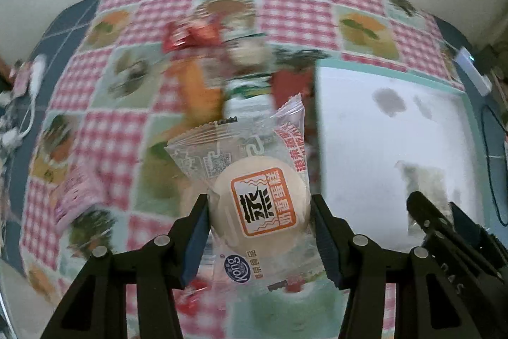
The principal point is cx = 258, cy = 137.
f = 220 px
Determine the vector, in cm, from the camera's origin to the pink snack packet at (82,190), with components along x right, y down, z forward.
[-19.3, 5.1, 17.5]
Where in 3D space is the orange label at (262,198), relative to the camera? Use the camera axes x right, y down, z forward and give the answer in cm.
[0.2, 2.4, 9.4]
